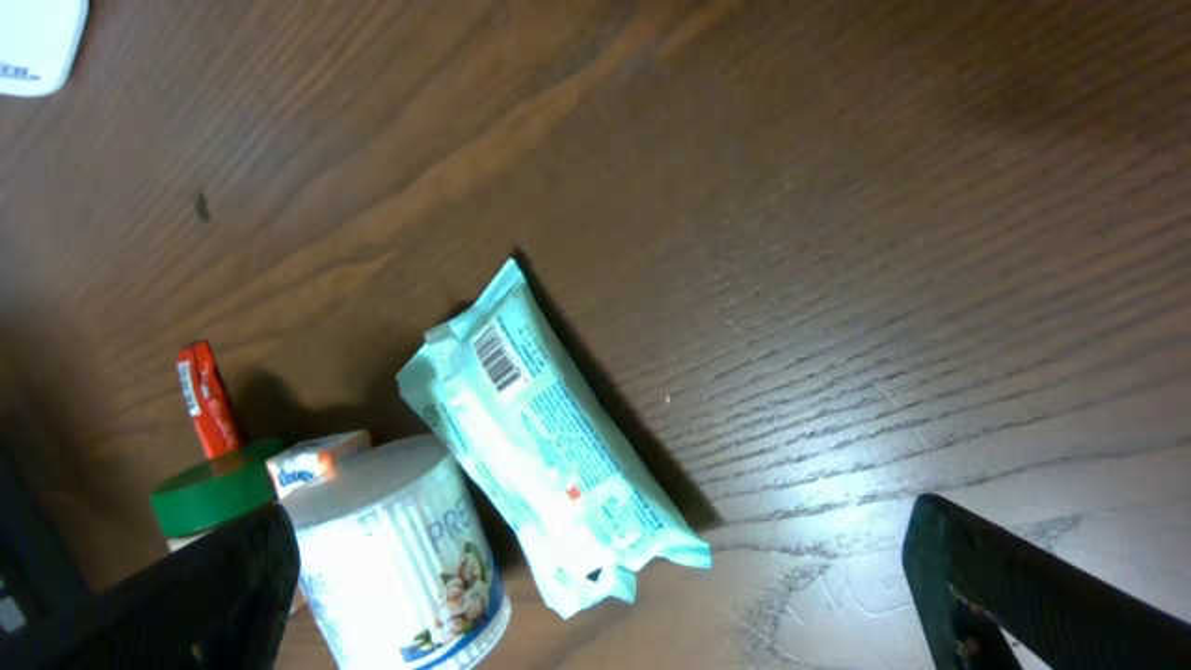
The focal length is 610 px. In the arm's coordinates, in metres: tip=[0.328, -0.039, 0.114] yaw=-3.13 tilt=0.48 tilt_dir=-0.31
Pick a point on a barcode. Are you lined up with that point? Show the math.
Barcode: at (503, 371)
Where the gripper would land: (756, 344)
Offset right in the picture ≈ -0.090 m
Offset up in the picture ≈ -0.019 m
Picture right, in the arm's axes = (cos(yaw), sin(yaw)) = (cos(-3.13), sin(-3.13)) = (-1.000, -0.012)
Picture up, in the arm's axes = (-sin(yaw), cos(yaw)) = (0.012, -1.000)
Move = offset right × picture right + offset up × picture up = -0.090 × (-1.000, -0.012) + (-0.019) × (0.012, -1.000) = (0.090, 0.020) m
Goal = tip + move = (0.328, -0.039) + (0.090, 0.020) = (0.418, -0.019) m
Length of the move = √(0.090² + 0.020²) = 0.092 m
Lined up (within 0.02 m)? 0.092 ≥ 0.02, so no
